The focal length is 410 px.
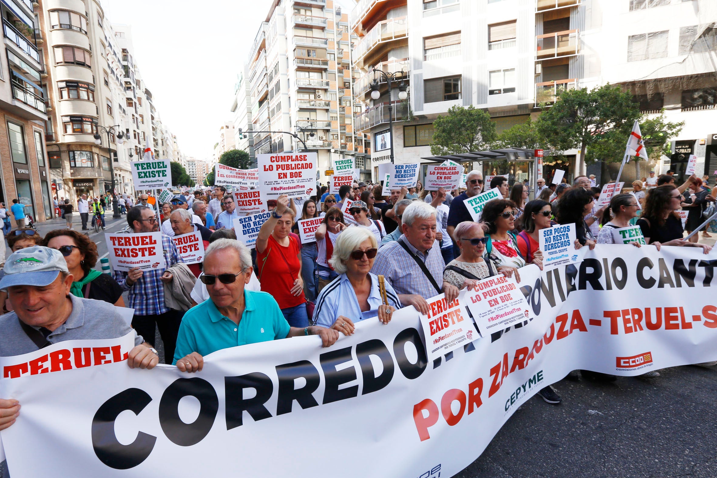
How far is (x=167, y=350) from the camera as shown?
387 centimetres

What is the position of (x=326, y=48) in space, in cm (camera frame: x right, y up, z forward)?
(-501, 2891, 6202)

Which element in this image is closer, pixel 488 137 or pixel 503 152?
pixel 503 152

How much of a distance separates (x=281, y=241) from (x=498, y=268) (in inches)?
79.2

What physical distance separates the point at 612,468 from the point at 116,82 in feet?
233

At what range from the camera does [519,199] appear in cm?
658

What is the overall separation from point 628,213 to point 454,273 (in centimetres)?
249

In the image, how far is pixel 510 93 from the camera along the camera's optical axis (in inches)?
1293

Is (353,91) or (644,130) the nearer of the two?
(644,130)

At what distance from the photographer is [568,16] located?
31717mm

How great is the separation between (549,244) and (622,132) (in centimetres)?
2620

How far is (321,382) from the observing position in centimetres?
230

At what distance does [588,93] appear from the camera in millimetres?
25313

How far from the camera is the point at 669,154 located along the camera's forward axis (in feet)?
93.3

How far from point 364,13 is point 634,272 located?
41.2 m

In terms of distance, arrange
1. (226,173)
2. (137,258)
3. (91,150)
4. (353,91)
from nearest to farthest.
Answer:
1. (137,258)
2. (226,173)
3. (91,150)
4. (353,91)

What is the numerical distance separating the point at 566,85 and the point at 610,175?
24.8ft

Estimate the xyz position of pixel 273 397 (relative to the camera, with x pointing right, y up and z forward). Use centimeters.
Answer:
(-46, -84, 218)

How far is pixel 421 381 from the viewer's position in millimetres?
2585

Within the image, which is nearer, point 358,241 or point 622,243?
point 358,241

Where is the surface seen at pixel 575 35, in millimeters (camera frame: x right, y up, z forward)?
(15946, 15083, 31087)

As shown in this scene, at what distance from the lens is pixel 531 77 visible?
3227 centimetres

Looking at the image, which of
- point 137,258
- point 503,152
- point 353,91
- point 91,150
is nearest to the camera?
point 137,258
